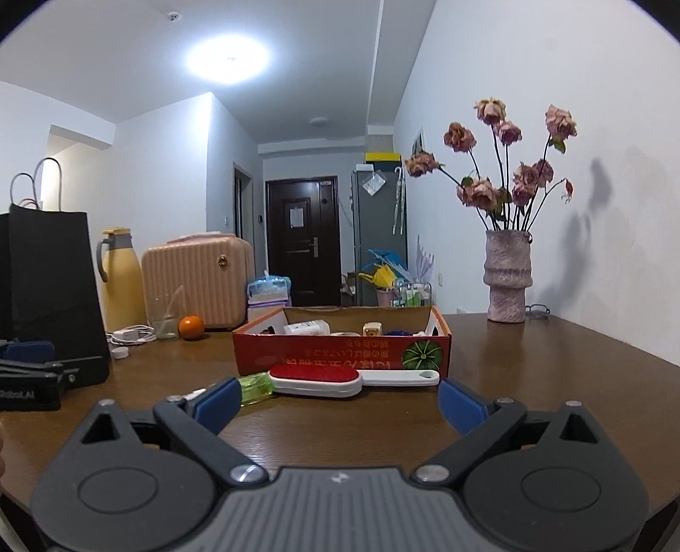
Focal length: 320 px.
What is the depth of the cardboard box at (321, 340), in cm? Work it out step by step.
Physical size ~ 31.8 cm
Opposite edges: (233, 339), (451, 342)
Size in pixels = sqrt((451 - 233)**2 + (342 - 339)**2) = 218 px
Depth = focal length * physical size / size in pixels = 320 * 31.8 / 218 = 46.7 cm
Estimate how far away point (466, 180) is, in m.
0.651
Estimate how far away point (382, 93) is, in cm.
266.4
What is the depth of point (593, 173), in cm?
53.5
